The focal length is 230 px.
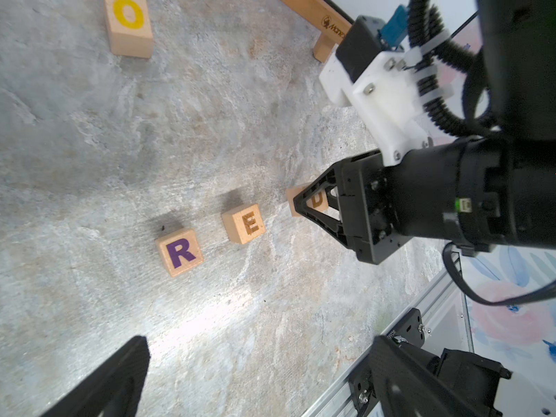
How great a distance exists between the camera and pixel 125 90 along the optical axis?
0.636 ft

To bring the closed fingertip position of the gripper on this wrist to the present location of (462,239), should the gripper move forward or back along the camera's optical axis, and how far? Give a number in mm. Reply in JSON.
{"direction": "forward", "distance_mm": 48}

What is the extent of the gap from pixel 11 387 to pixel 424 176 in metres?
0.31

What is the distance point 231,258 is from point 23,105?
201mm

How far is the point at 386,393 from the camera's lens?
0.280 ft

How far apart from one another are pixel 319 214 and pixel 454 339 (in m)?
0.56

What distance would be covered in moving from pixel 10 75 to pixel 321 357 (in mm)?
411

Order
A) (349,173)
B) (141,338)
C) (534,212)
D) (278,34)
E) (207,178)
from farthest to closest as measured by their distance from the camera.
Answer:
(278,34)
(207,178)
(349,173)
(534,212)
(141,338)

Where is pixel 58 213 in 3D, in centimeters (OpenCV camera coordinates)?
(-16.8, 0.4, 16.5)

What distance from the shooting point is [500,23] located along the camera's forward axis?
85 millimetres

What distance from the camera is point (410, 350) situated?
1.241ft

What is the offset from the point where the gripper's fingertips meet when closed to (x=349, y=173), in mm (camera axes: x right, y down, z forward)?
(53, -73, 61)

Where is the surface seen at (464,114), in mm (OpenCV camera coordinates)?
(101, -48, 137)

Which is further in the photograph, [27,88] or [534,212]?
[27,88]

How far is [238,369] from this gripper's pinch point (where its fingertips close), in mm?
196

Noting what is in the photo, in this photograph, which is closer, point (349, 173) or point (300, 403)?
point (349, 173)

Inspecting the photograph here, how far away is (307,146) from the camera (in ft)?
1.03

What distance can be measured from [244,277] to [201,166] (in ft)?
0.40

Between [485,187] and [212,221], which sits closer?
[485,187]

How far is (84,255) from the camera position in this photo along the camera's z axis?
174 mm

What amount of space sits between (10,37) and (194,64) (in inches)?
5.16

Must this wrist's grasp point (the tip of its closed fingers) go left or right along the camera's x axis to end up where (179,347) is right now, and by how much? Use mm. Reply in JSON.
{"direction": "left", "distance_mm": 87}

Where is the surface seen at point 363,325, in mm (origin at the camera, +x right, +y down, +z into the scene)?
(133, 172, 375)

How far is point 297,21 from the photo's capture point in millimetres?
307

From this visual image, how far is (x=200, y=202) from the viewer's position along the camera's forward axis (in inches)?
9.04

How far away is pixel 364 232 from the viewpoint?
0.16 metres

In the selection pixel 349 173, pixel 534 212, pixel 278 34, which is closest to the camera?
pixel 534 212
